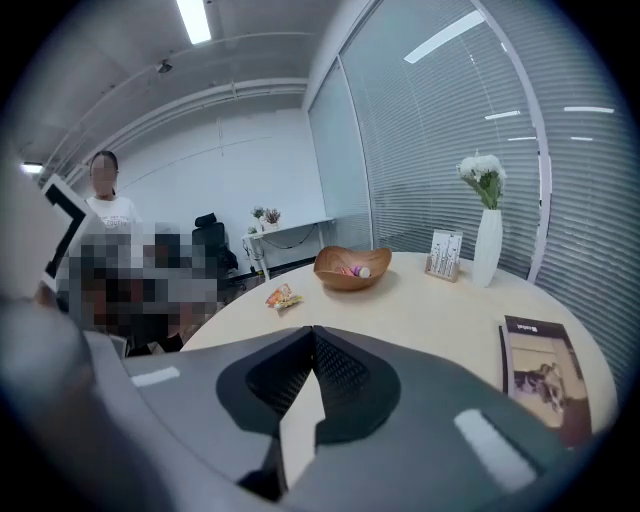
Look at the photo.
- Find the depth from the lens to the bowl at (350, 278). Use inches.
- 13.5 in
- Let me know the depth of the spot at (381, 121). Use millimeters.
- 768 mm
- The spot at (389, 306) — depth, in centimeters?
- 33.5 cm
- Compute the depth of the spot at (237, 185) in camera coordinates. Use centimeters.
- 189.7 cm
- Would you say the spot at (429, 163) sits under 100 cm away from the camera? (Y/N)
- Y
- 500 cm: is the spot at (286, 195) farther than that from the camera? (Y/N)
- N
